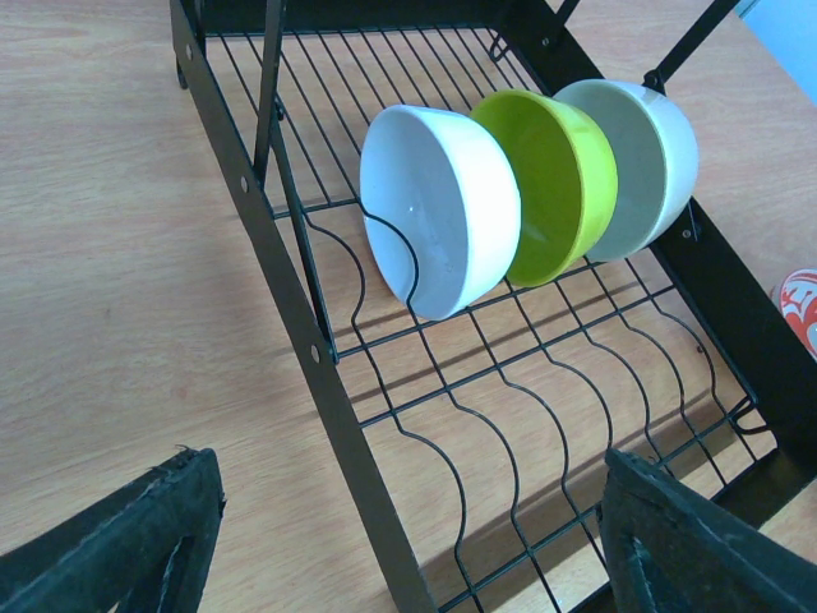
**Question:** If this image were split down the middle into two tiles, which tile would hold the plain white bowl at (651, 137), left or right?
**Answer:** right

**Question:** Would a person facing the camera need to reach to their right to get the yellow-green bowl at (538, 150)?
**Answer:** no

**Question:** Where should a robot be, left or right of the plain white bowl at (651, 137), to pull it away from the side edge of the picture it's nearest?
**Answer:** left

**Question:** To centre the yellow-green bowl at (538, 150), which direction would be counterproductive to pan, right or left?
**Answer:** left

